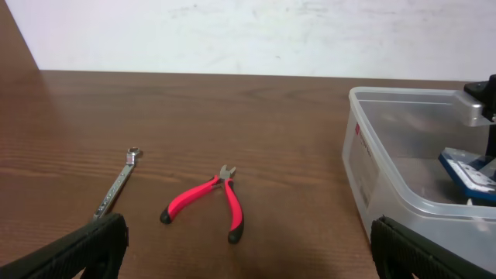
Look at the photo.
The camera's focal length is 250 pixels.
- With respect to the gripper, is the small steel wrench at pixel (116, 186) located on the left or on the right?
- Left.
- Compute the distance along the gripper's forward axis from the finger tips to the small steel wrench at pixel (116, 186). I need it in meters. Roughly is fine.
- 0.17 meters.
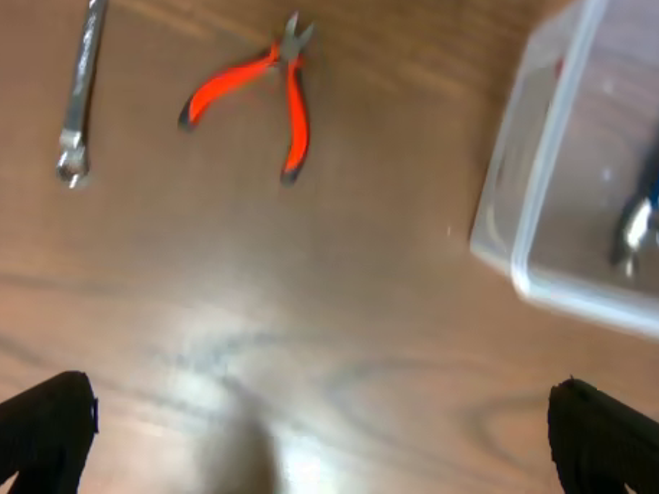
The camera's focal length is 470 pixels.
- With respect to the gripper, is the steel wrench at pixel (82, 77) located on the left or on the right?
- Left.
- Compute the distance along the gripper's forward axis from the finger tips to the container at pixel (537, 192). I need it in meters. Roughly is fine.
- 0.15 meters.
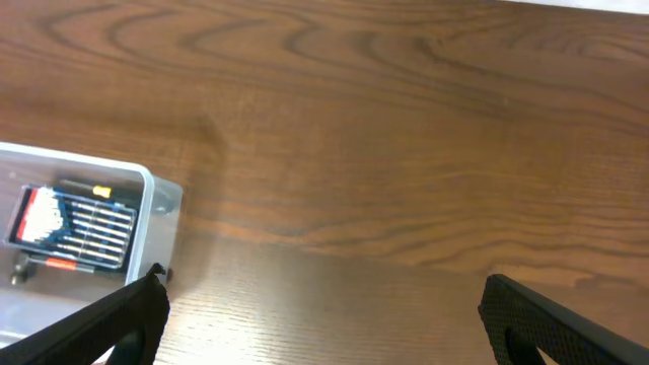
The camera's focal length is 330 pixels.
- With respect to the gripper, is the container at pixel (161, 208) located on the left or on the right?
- Left.
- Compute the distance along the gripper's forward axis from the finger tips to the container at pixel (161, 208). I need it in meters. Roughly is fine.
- 0.27 meters.
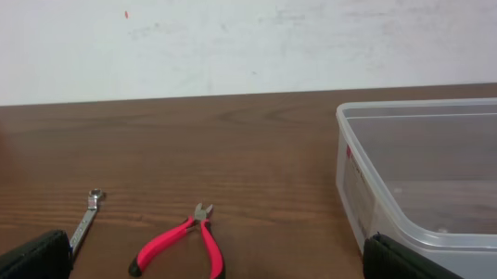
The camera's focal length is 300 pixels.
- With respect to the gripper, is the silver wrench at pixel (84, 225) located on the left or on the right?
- Left.
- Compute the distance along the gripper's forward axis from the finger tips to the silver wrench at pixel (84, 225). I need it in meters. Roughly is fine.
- 0.18 meters.
